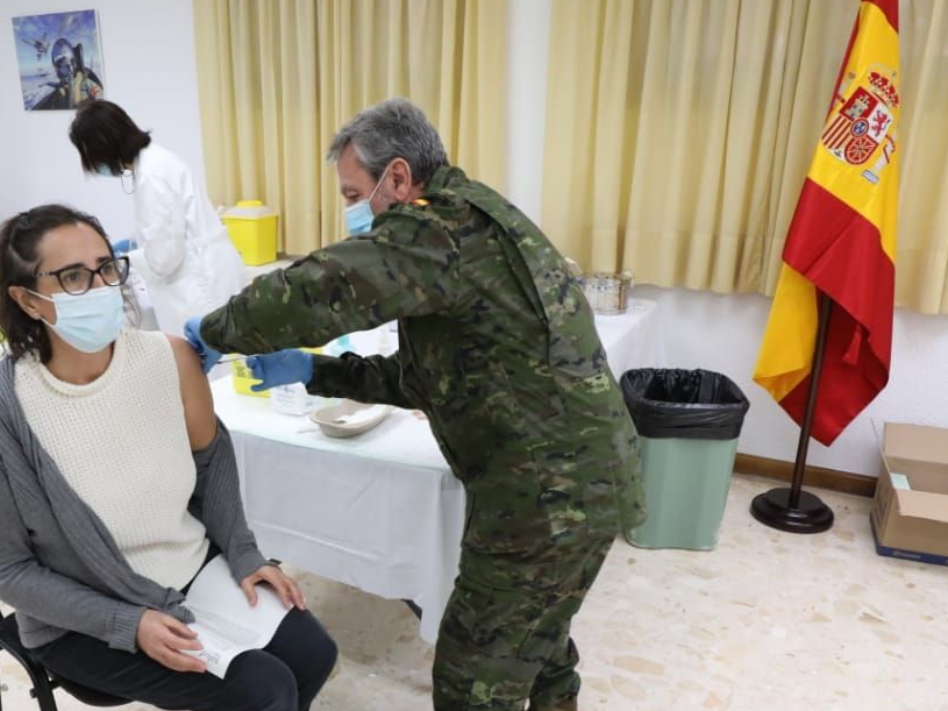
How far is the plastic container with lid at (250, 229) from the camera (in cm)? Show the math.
Opposite edges: (250, 200), (250, 266)
Real size ≈ 31.1 cm
Size in pixels = 266 − 200 = 66 px
Focal length ≈ 870 px
Depth = focal length × real size ÷ size in pixels = 870 × 31.1 ÷ 66 = 410.0 cm
